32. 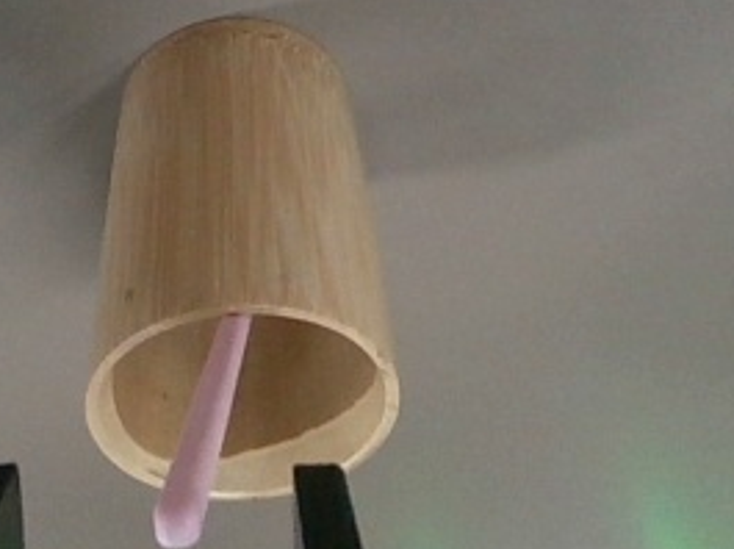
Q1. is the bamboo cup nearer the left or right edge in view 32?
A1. left

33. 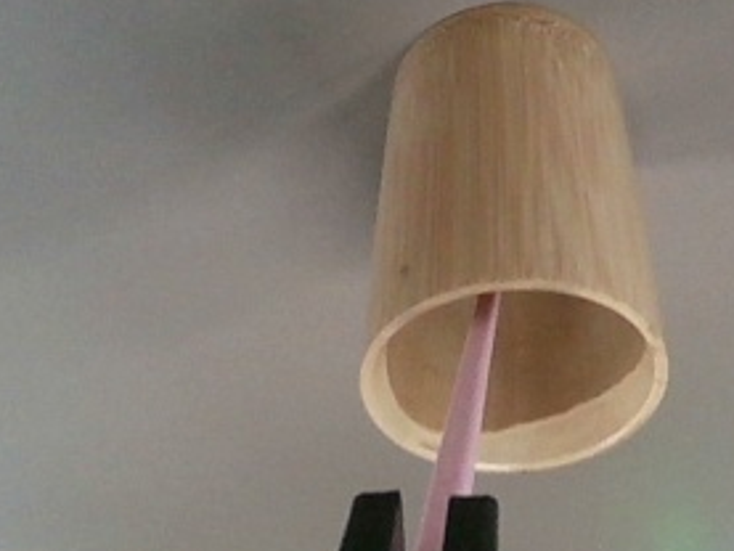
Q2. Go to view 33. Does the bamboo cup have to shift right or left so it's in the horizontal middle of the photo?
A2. left

